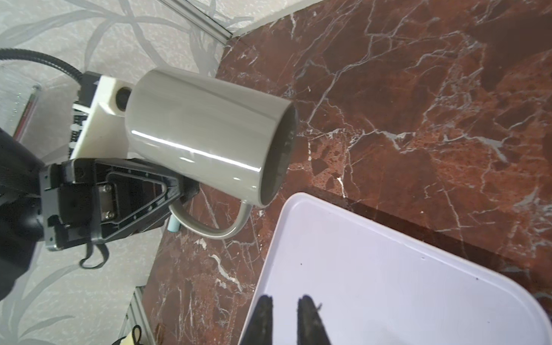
Distance of the surface at (99, 80) from the lens (inches)? Answer in JSON.
Answer: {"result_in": 8.9}
Work out how far the surface at (323, 71) is from the camera's viewpoint. In inches, please. Answer in JSON.
Answer: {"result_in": 15.3}
How far does the camera sit from the surface at (194, 273) (inches)? Answer in JSON.
Answer: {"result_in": 20.8}
What's the distance to the surface at (335, 199) from the camera position (inches)? Answer in JSON.
Answer: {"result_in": 12.5}
Estimate the camera's range to the surface at (168, 304). In inches, please. Answer in JSON.
Answer: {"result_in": 22.8}
Say how far the surface at (99, 80) is from the surface at (323, 71). In inches, please. Answer in JSON.
Answer: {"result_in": 11.4}
The surface at (121, 19) — depth (inches)? Answer in JSON.
Answer: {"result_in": 23.9}
